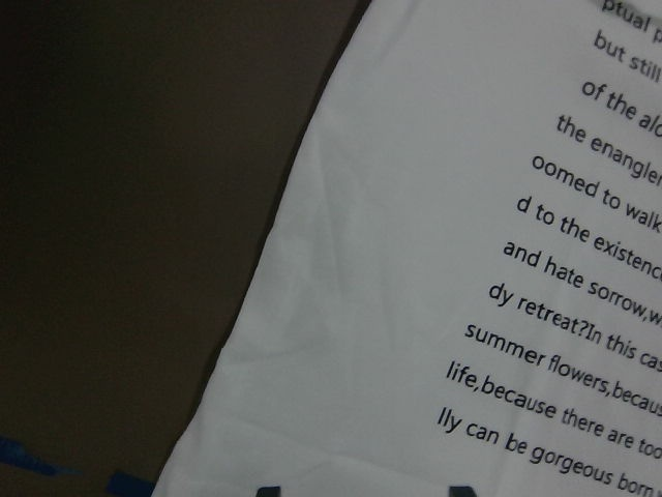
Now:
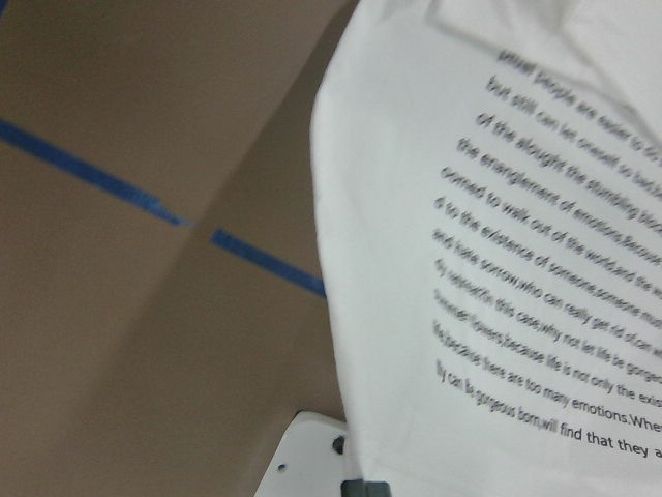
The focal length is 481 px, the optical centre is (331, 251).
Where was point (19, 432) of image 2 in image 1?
out of view
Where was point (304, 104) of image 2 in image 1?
[237, 278]
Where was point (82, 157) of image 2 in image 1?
out of view
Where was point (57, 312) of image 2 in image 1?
out of view
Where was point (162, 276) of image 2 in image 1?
out of view
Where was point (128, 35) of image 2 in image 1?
out of view
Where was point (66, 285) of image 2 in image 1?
out of view
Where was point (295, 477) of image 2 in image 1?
out of view
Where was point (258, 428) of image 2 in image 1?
out of view
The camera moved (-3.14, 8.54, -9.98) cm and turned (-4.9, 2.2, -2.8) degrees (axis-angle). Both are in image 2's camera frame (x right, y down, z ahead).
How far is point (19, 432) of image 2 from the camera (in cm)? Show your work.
Same point in image 1: out of view, so can't triangulate
Depth: about 29.7 cm
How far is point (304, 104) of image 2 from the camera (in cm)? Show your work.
Same point in image 1: (237, 278)
Lens distortion: small
Without the rotation = (237, 278) rotated by (4.9, -2.2, 2.8) degrees = (218, 232)
Parallax in y = 232 - 104 = 128 px
Pixels from centre = 232 - 251 = -19 px
Depth = (focal length * move down - pixels from centre * move ahead) / parallax = (481 * 8.54 - (-19) * (-9.98)) / 128 = (4107.74 - 189.62) / 128 = 3918.12 / 128 = 30.6 cm
